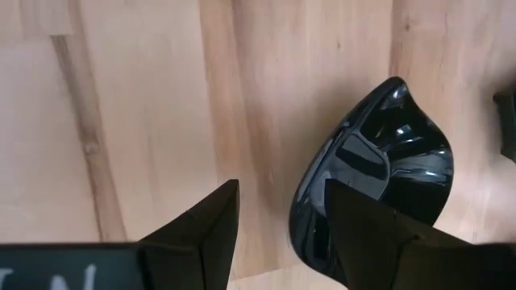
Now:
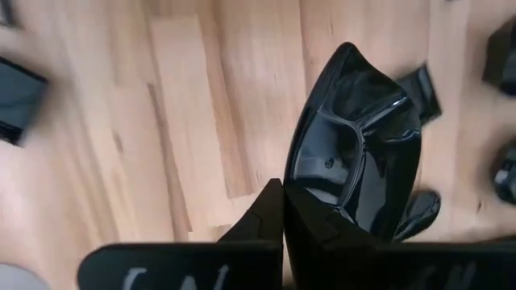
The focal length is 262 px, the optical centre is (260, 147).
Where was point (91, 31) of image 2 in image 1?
out of view
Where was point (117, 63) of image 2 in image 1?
out of view
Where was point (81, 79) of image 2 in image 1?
out of view
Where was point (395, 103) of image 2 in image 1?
moved
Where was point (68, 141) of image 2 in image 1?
out of view
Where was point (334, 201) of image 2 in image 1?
moved
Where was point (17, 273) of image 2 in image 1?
out of view
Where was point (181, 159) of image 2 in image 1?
[136, 213]
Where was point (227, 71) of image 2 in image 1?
[246, 25]
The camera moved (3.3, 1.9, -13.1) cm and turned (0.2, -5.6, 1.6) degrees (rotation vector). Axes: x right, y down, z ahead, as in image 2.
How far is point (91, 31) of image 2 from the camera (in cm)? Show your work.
In image 1: out of view, so can't triangulate
Depth by eye ≈ 21.4 cm
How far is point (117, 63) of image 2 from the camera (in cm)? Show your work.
In image 1: out of view, so can't triangulate
Depth by eye ≈ 22.3 cm
